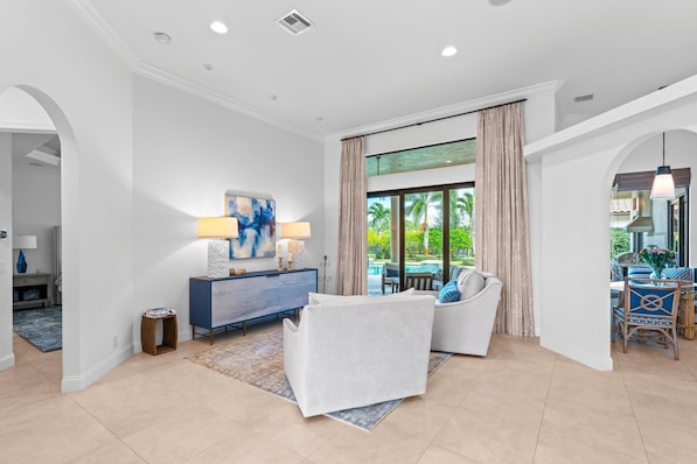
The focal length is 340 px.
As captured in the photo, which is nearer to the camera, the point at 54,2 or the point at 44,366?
the point at 54,2

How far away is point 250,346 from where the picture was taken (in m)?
4.08

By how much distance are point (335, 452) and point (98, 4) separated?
3903 mm

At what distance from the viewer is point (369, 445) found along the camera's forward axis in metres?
2.11

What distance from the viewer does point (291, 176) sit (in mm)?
5946

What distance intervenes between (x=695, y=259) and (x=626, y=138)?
3638mm

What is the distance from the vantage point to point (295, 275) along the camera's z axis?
5.32m

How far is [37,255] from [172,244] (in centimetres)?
484

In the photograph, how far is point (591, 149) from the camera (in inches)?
135

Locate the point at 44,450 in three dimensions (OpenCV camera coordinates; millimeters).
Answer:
(-1843, 1332, 2105)

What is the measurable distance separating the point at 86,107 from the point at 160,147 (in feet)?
3.43

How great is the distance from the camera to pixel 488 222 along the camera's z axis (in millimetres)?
4802

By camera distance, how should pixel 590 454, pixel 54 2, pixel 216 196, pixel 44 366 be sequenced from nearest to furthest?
pixel 590 454 → pixel 54 2 → pixel 44 366 → pixel 216 196

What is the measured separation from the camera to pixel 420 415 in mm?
2453

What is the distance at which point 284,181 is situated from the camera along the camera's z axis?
19.1ft

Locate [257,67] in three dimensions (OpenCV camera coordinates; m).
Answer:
(-1.05, -1.90, 4.03)

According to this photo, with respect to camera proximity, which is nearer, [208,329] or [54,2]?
[54,2]

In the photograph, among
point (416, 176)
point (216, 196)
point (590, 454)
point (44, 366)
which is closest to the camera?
point (590, 454)

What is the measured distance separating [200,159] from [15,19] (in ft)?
7.56

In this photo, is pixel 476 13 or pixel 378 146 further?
pixel 378 146

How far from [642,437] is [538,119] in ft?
12.2

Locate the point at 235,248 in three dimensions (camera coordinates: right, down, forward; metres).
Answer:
(-1.62, 0.25, 4.97)

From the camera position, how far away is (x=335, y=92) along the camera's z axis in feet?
15.5
